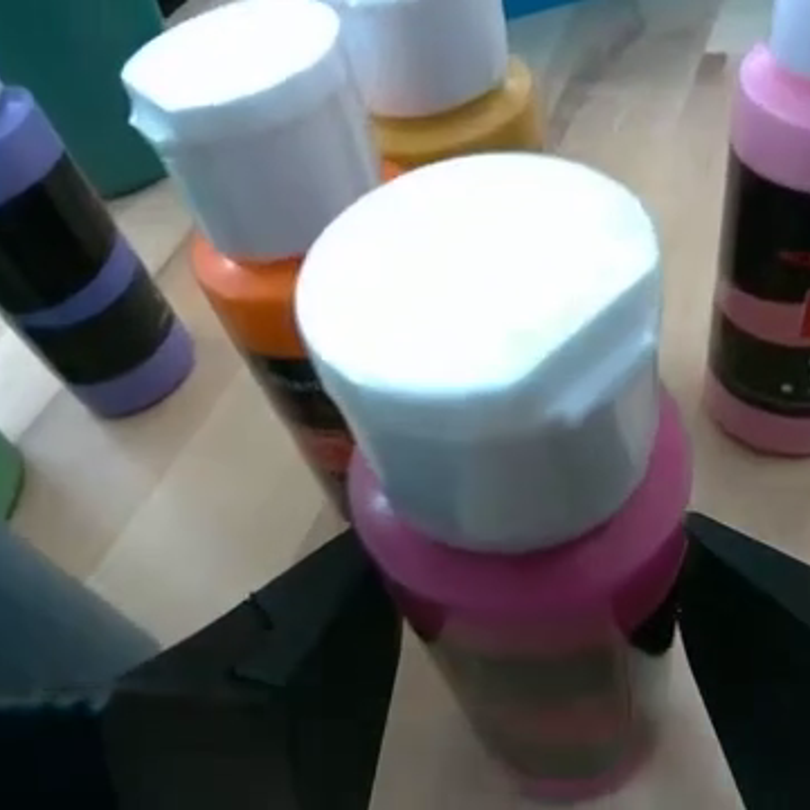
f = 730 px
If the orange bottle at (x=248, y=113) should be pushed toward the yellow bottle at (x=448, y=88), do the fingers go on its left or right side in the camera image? Left.
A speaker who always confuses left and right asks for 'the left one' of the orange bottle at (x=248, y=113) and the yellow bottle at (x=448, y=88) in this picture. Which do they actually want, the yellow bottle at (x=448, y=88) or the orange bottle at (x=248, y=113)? The yellow bottle.
